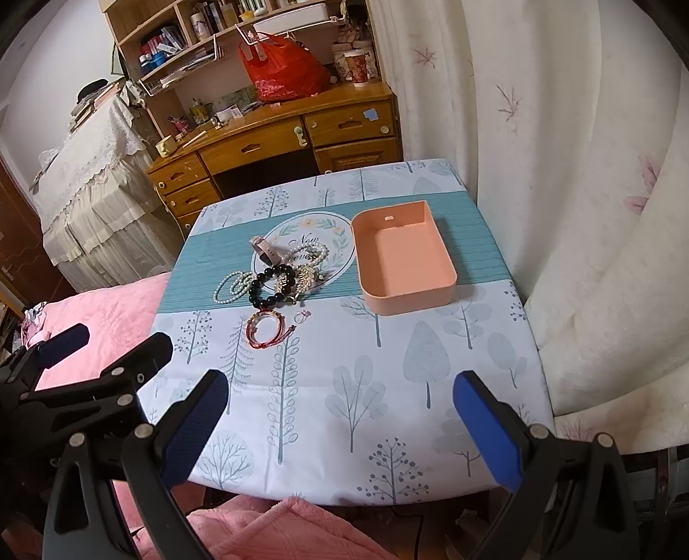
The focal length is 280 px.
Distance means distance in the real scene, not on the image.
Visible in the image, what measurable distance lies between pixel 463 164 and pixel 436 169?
73mm

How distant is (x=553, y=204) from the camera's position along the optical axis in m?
0.23

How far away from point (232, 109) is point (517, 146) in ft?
4.18

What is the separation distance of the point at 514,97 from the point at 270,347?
461 mm

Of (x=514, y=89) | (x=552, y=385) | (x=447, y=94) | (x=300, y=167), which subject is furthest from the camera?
(x=300, y=167)

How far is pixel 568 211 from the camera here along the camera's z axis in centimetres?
20.7

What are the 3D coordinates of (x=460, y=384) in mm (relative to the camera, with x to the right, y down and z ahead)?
(50, 44, 104)

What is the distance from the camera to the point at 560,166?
0.20m

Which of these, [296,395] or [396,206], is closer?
[296,395]

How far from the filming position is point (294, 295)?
420 mm

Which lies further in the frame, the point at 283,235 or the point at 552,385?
the point at 283,235

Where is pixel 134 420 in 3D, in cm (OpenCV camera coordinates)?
(-7.9, 5.2, 7.1)

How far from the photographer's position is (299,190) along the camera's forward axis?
62.6 centimetres

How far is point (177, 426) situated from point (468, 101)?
0.59 metres

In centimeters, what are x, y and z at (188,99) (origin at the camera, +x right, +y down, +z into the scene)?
(-92.6, -109.9, 120.2)

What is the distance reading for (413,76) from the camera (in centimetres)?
52.5

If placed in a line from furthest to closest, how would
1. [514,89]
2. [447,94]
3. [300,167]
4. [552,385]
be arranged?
[300,167] > [447,94] > [552,385] > [514,89]

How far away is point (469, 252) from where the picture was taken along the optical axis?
41.6 cm

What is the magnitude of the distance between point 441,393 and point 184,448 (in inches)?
11.74

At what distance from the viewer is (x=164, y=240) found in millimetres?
1291

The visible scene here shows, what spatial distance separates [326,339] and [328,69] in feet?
4.46

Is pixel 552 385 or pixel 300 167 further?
pixel 300 167

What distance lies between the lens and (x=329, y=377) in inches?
13.42
